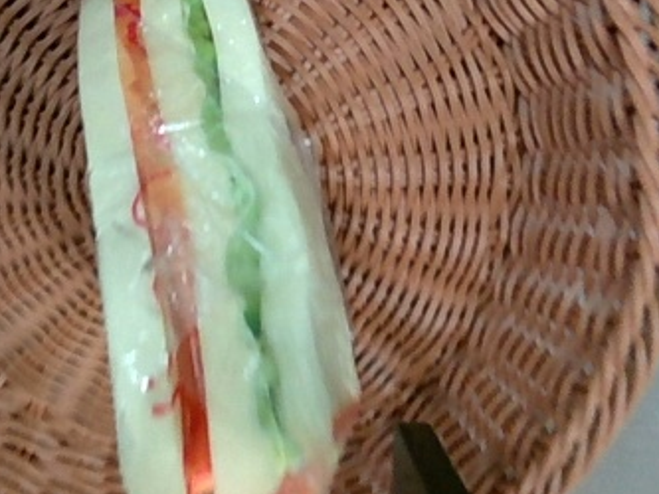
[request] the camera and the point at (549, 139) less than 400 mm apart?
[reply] yes
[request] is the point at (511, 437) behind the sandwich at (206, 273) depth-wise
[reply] yes
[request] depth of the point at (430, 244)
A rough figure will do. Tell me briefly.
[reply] The point at (430, 244) has a depth from the camera of 254 mm.
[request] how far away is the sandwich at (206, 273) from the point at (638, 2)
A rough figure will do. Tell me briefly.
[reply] The 3D distance between the point at (638, 2) and the sandwich at (206, 273) comes to 131 mm.
